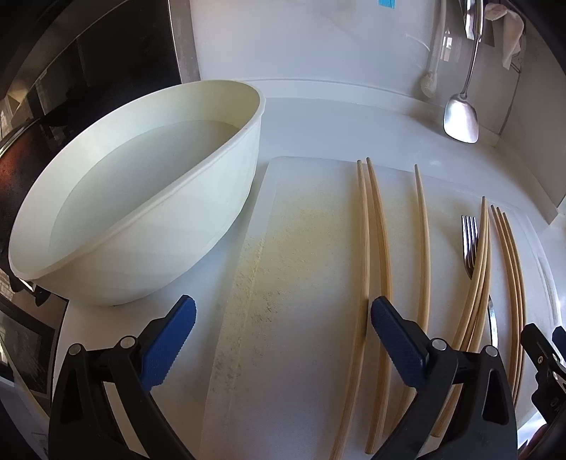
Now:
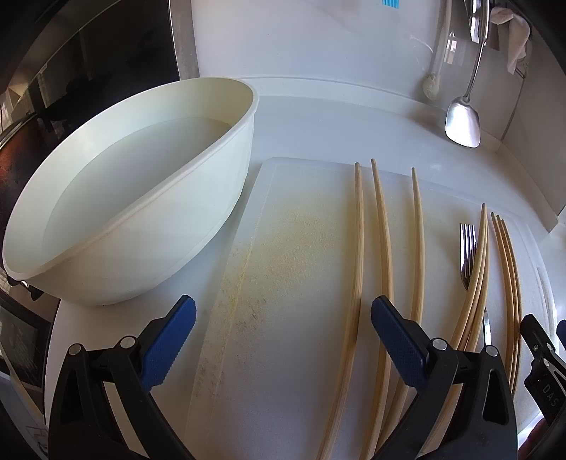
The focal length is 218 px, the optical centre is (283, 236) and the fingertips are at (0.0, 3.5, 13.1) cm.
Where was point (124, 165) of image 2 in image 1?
[130, 168]
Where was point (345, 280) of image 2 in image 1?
[354, 271]
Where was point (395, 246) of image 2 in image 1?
[400, 237]
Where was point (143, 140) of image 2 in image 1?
[148, 143]
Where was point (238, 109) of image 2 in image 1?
[245, 111]
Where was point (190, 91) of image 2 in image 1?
[194, 95]
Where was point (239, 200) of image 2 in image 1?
[248, 197]
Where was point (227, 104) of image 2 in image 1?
[233, 107]
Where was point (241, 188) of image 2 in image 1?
[250, 186]
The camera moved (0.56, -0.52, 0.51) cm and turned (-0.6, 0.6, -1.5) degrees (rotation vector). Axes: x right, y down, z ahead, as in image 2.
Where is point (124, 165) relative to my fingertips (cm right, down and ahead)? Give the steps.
In image 1: (130, 168)
Lens distortion: too large to triangulate
Depth ≈ 18.7 cm
Right of the camera ≈ -17.9 cm
Down from the camera ≈ -8.0 cm
From the fingertips = (right, down, depth) − fingertips = (-17.9, -8.0, 18.7) − (0.0, 3.5, 13.1) = (-17.9, -11.5, 5.6) cm
Between the fingers? no
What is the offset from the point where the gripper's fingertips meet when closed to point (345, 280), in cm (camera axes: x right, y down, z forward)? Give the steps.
In image 1: (354, 271)
Lens distortion: small
Without the rotation = (354, 271) rotated by (0.6, -0.6, 1.5) degrees = (350, 270)
Shift in y = 270 − 280 = -10 px
Pixels from centre = 270 − 236 = 34 px
Depth = (focal length × move down − pixels from centre × move ahead) ÷ shift = (218 × (-0.52) − 34 × 0.51) ÷ (-10) = (-113.36 − 17.34) ÷ (-10) = -130.7 ÷ (-10) = 13.1 cm
Right of the camera ≈ 3.9 cm
Down from the camera ≈ 2.7 cm
From the fingertips = (right, down, depth) − fingertips = (3.9, 2.7, 13.1) − (0.0, 3.5, 13.1) = (3.9, -0.8, 0.0) cm
Between the fingers? maybe
